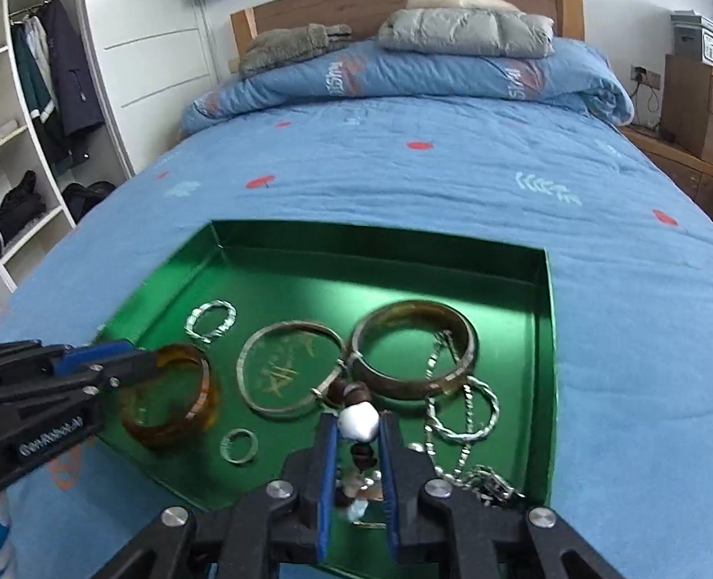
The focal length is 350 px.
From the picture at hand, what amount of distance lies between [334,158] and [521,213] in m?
0.30

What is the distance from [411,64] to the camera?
86.4 centimetres

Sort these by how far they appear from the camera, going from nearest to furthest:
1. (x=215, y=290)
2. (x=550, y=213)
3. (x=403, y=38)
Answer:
(x=215, y=290) → (x=550, y=213) → (x=403, y=38)

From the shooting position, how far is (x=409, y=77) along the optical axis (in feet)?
2.88

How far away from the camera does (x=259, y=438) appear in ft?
0.55

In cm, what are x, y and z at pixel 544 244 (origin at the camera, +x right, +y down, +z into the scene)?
(17.0, -4.5, 27.8)

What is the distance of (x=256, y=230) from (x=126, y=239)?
0.28 meters

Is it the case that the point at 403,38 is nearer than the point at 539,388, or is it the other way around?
the point at 539,388

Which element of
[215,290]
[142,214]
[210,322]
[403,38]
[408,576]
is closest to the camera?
[408,576]

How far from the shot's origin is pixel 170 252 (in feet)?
1.16

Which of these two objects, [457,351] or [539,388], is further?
[457,351]

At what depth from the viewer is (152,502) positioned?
139mm

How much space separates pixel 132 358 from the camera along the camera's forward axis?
158mm

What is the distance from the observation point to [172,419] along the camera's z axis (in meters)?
0.18

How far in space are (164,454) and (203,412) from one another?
0.04m

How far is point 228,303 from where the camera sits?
10.06 inches

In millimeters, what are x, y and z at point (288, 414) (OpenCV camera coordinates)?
(-38, 68, 178)

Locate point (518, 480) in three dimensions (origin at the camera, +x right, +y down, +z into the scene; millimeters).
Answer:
(78, 88, 132)

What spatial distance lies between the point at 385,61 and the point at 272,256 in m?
0.91

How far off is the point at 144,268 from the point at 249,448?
0.908ft

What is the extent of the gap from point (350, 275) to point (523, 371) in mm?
143

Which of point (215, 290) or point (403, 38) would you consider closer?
point (215, 290)

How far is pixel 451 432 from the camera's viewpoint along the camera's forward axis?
0.15 m
